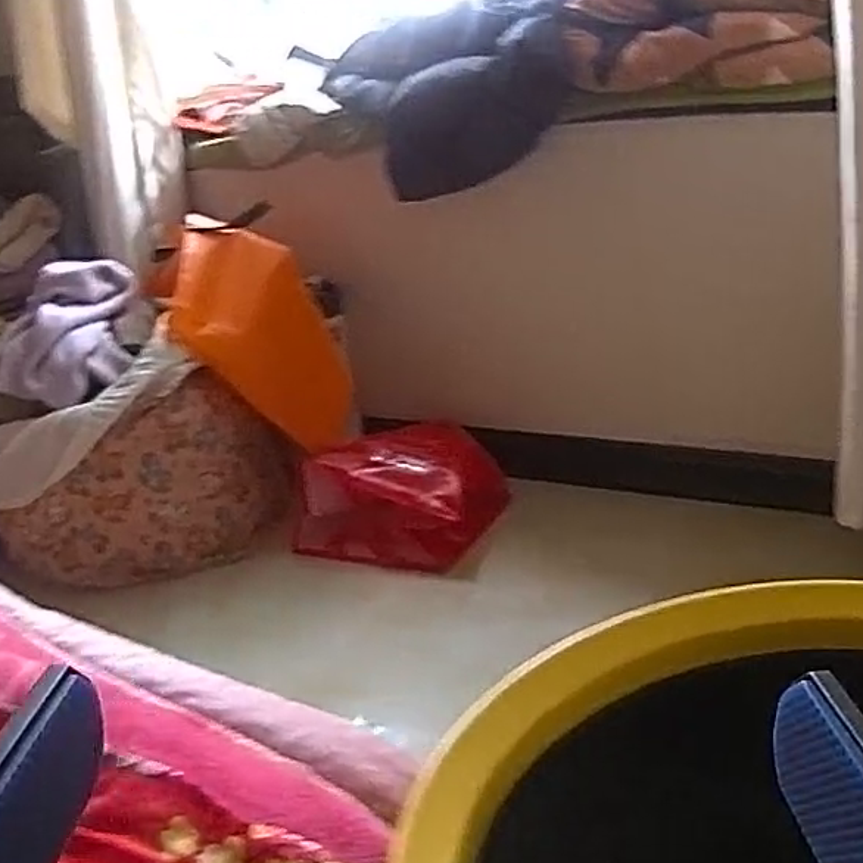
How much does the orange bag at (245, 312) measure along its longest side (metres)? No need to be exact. approx. 0.4m
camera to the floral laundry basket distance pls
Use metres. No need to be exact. approx. 1.5m
